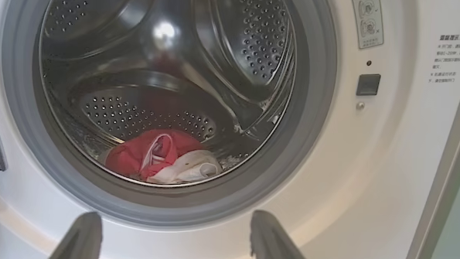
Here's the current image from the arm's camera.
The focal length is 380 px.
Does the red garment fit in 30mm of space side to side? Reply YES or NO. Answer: NO
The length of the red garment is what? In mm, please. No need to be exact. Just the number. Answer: 104
